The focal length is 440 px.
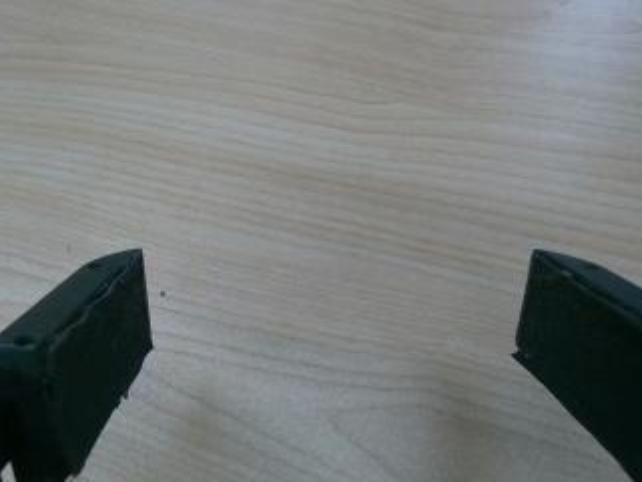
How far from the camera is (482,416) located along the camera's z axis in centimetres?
11.4

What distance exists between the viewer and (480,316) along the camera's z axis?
0.130 m

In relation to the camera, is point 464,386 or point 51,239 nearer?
point 464,386

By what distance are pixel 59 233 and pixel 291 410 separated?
9.8cm

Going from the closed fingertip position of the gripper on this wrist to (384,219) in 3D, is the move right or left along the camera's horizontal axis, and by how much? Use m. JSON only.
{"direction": "right", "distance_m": 0.019}

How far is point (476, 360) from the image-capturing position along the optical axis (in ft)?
0.402

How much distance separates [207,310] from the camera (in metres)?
0.128

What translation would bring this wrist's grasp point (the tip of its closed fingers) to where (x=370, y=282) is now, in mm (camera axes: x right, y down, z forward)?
(13, 6, 23)

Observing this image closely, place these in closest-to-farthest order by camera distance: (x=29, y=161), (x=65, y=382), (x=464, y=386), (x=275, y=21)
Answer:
(x=65, y=382)
(x=464, y=386)
(x=29, y=161)
(x=275, y=21)

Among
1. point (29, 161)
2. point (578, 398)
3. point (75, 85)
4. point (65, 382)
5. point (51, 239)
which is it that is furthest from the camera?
point (75, 85)

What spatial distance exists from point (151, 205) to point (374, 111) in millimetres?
96

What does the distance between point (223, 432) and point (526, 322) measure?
7.6 cm

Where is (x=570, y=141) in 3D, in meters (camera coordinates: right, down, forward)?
(0.096, -0.038, 0.174)

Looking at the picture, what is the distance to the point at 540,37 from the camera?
215 mm

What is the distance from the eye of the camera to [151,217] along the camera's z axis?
147 mm

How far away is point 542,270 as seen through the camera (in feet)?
0.287

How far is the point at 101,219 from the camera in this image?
146 mm

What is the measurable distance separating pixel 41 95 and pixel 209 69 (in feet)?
0.246

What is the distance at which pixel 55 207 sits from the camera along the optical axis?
149mm

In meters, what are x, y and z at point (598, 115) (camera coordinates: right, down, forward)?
(0.112, -0.051, 0.183)

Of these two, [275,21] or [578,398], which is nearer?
[578,398]

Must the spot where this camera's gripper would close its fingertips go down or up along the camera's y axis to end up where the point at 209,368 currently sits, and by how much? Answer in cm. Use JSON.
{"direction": "down", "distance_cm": 2.9}

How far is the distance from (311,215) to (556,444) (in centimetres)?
9.4

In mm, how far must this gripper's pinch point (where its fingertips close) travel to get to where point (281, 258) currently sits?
31

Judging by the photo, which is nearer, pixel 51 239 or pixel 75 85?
pixel 51 239

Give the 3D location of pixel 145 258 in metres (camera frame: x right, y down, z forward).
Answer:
(-0.057, 0.005, 0.137)

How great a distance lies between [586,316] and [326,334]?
67 millimetres
